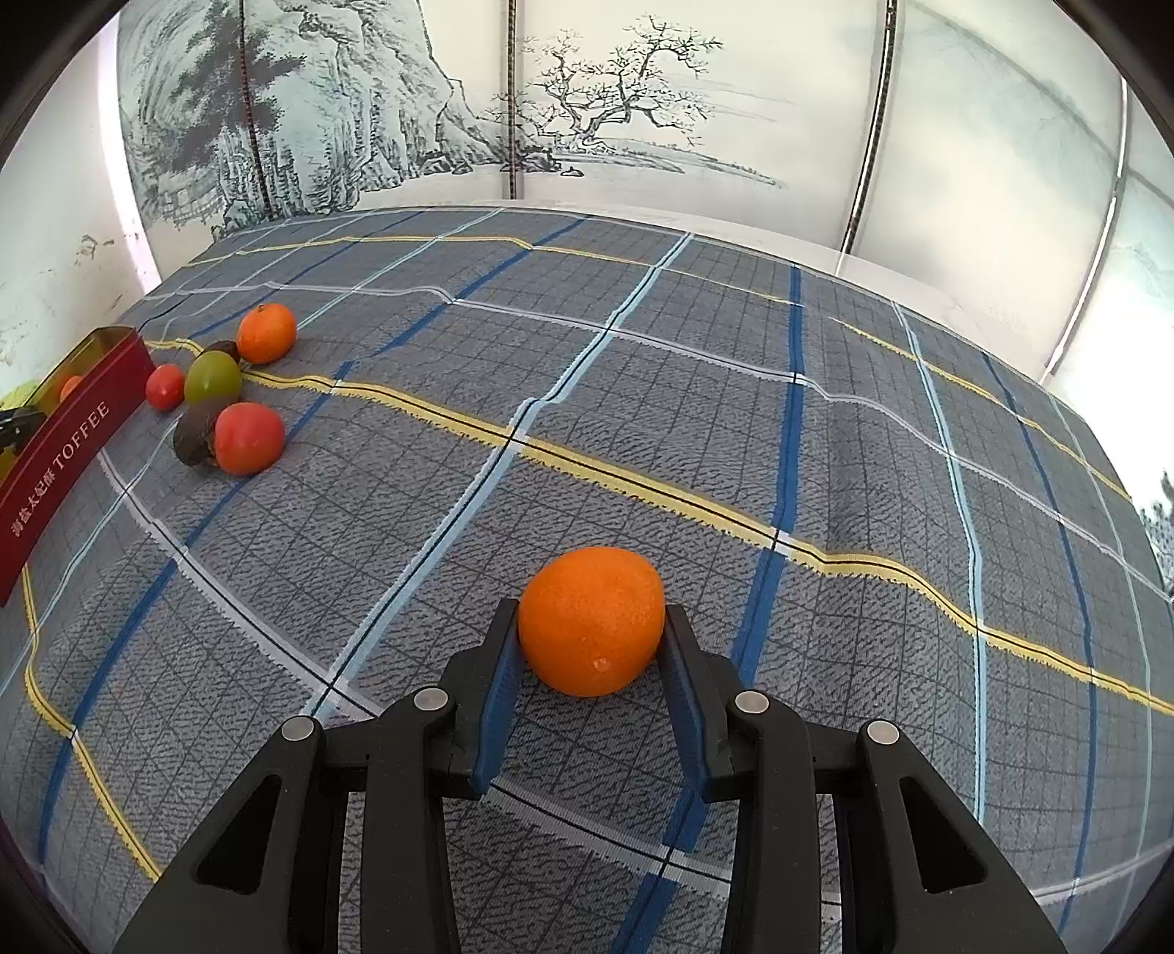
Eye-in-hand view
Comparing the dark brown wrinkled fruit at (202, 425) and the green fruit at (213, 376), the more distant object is the green fruit.
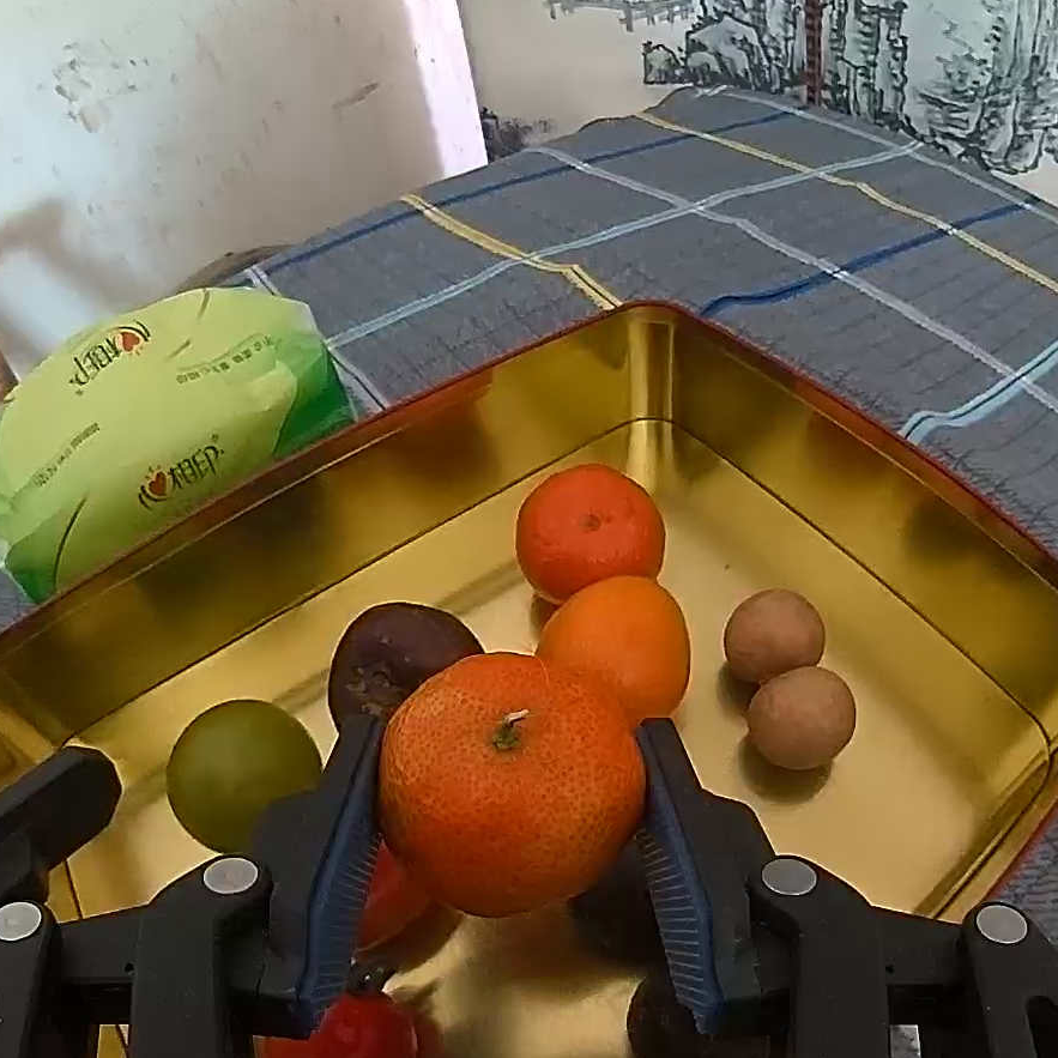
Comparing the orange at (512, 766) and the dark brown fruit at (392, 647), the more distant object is the dark brown fruit.
